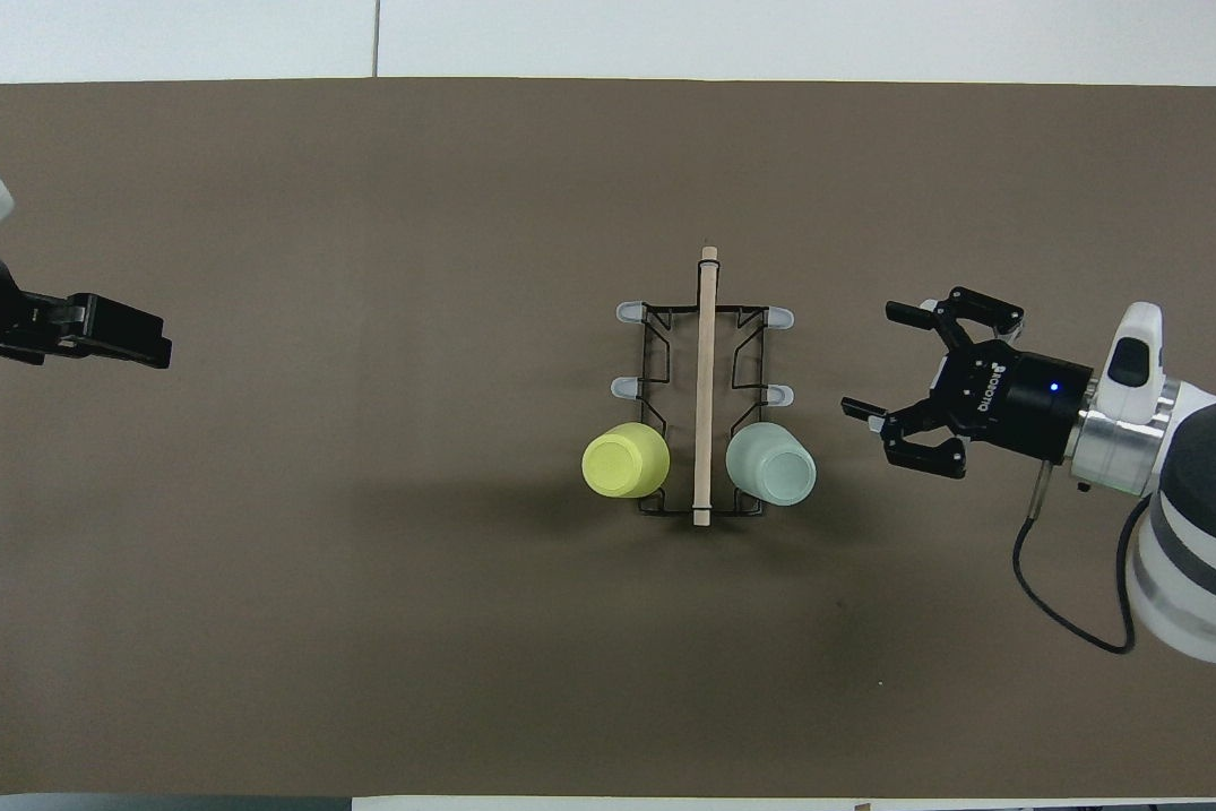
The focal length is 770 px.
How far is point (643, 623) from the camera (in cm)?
83.5
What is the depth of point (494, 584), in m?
0.84
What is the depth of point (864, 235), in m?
0.88
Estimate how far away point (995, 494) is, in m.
0.85
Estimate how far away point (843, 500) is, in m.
0.85
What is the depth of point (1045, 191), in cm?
88.3
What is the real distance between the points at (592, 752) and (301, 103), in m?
0.80
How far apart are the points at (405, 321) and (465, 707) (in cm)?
42.5
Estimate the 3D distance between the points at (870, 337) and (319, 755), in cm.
73.9
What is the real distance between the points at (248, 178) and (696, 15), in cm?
55.2
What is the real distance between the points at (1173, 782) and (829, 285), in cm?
63.9
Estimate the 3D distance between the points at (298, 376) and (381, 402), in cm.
9.8
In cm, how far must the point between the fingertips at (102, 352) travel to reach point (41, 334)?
10.2
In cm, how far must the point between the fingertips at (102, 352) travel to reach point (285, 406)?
30.3
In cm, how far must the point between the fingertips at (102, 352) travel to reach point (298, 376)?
30.3
